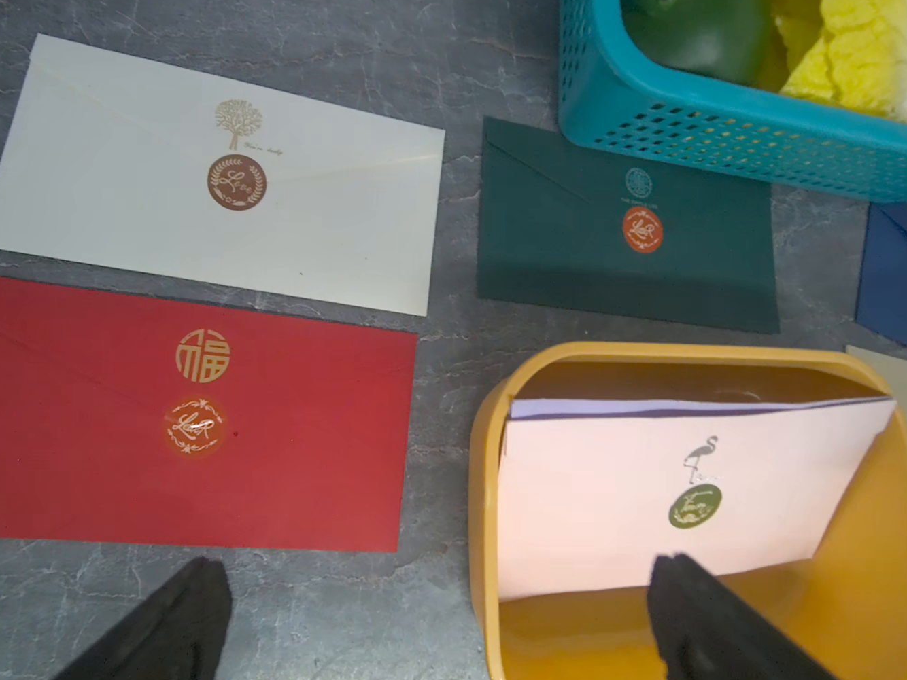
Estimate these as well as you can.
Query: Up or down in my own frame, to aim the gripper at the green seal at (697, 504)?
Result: down
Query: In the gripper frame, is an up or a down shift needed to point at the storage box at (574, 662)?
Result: down
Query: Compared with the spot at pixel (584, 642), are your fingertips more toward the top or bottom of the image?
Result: top
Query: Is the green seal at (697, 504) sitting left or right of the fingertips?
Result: right
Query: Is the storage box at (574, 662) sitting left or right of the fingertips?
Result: right
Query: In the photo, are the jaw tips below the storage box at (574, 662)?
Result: no
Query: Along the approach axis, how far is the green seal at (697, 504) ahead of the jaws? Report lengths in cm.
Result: around 11.2 cm
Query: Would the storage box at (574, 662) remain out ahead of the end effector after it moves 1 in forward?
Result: yes
